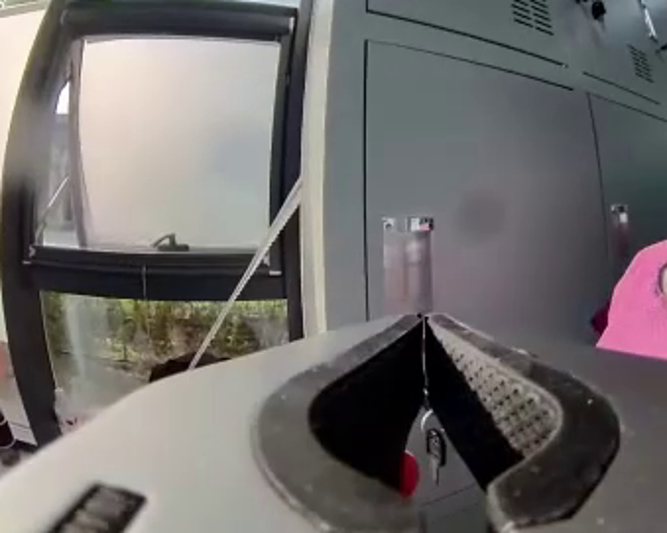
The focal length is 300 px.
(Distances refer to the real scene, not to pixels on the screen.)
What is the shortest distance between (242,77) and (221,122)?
6.80 inches

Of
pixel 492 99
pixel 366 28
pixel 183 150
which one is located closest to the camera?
pixel 366 28

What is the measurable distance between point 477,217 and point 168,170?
105.6 centimetres

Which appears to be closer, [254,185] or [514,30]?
[514,30]

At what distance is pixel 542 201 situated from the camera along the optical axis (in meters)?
0.234

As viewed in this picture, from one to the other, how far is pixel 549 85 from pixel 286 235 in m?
0.725

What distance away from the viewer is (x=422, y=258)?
223 millimetres

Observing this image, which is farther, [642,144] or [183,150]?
[183,150]

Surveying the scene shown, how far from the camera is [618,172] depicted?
249 mm

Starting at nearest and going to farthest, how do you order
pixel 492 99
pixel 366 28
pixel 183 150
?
pixel 366 28, pixel 492 99, pixel 183 150

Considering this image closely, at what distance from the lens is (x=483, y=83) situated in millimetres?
210

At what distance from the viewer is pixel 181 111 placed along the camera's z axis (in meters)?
0.919

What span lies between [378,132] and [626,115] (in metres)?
0.383

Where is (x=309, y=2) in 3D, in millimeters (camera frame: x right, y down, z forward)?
(-139, -871, 771)

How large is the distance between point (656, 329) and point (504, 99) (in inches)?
9.07

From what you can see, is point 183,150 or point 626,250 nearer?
point 626,250

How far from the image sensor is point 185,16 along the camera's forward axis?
0.754 m

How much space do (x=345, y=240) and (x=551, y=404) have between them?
0.564ft

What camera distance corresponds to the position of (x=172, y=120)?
0.926 metres

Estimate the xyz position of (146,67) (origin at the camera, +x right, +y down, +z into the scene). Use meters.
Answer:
(-0.705, -0.624, 0.859)

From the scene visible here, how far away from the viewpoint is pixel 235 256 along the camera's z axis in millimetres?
902

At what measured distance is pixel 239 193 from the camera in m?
1.012

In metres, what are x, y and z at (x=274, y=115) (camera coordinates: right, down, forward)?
(-0.196, -0.437, 0.825)
